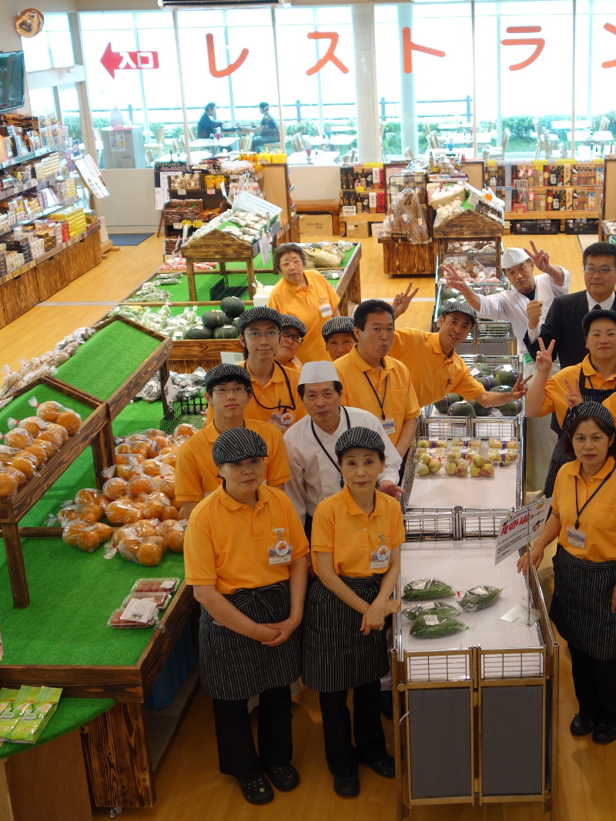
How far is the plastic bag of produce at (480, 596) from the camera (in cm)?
411.3
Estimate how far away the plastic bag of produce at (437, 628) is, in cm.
395.1
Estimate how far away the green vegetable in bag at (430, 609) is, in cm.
407.0
